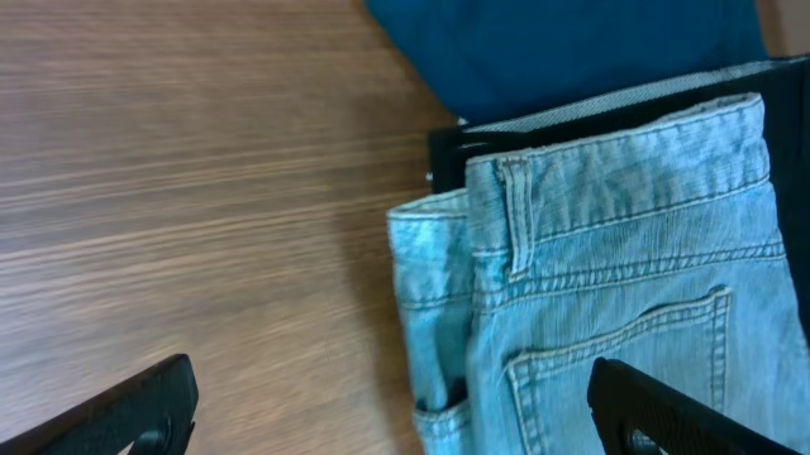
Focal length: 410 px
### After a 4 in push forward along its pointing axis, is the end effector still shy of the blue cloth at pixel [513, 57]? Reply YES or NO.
YES

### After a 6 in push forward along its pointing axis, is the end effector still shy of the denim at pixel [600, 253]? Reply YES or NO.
NO

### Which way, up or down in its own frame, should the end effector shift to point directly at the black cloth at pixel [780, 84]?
up

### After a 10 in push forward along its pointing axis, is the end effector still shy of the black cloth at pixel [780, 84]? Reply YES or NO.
NO

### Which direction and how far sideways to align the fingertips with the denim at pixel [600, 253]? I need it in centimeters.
right 8.9 cm

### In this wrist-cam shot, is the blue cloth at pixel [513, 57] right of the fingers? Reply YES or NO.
YES

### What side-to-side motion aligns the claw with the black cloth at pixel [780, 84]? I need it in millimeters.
right 203 mm

